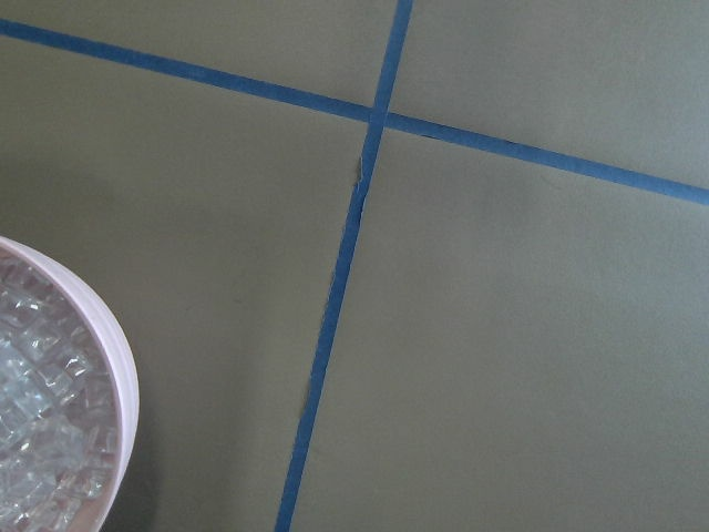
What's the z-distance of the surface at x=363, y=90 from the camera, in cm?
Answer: 33.8 centimeters.
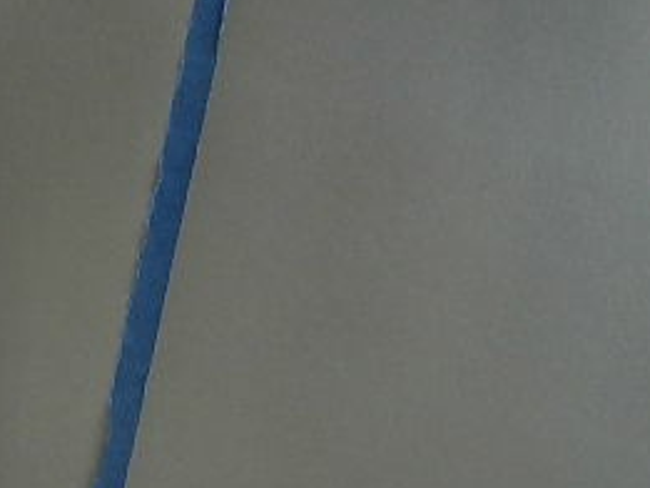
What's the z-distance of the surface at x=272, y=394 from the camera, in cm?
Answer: 34.5 centimeters.
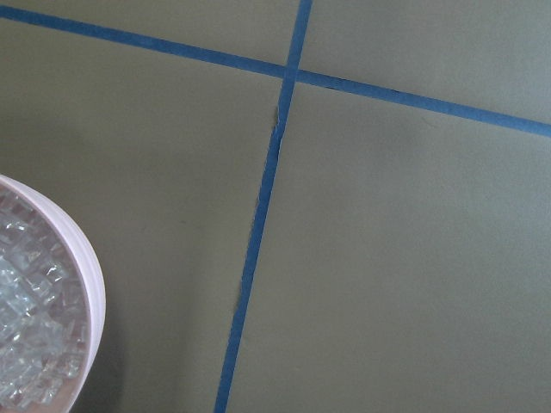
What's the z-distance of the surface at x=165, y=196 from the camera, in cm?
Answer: 33.3 centimeters.
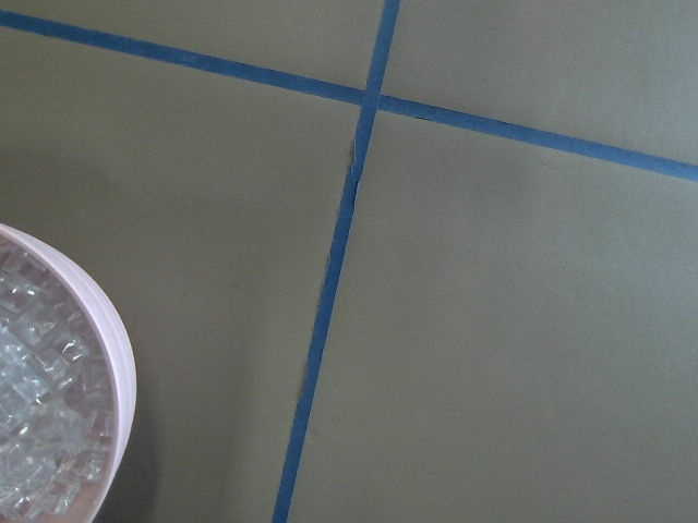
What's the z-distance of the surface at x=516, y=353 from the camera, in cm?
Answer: 34.4 centimeters.
